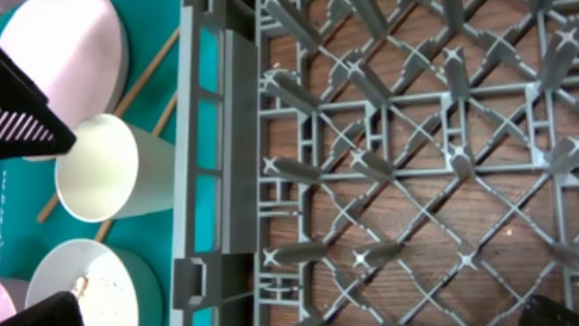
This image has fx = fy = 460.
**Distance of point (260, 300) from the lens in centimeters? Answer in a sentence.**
Judging by eye, point (260, 300) is 33.8 centimetres from the camera.

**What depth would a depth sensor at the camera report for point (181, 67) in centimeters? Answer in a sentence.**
Measured from the camera, point (181, 67) is 28.9 centimetres away.

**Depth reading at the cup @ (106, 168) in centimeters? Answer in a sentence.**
Relative to the camera, the cup @ (106, 168) sits at a depth of 32.9 centimetres.

